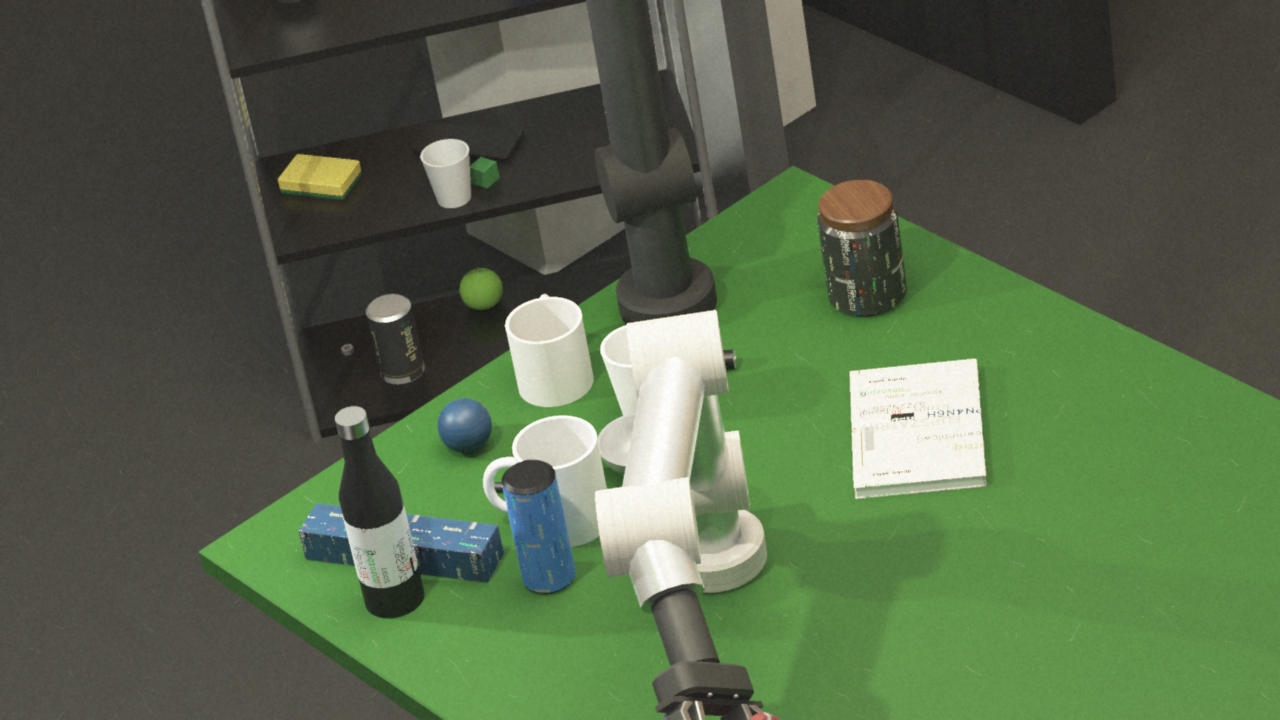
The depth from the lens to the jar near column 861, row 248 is 3.87 metres.
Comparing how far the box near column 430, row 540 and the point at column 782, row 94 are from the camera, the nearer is the box near column 430, row 540.
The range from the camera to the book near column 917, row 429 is 3.75 metres.
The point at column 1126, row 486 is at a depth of 3.65 metres.
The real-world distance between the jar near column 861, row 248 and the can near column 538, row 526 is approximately 0.52 metres.
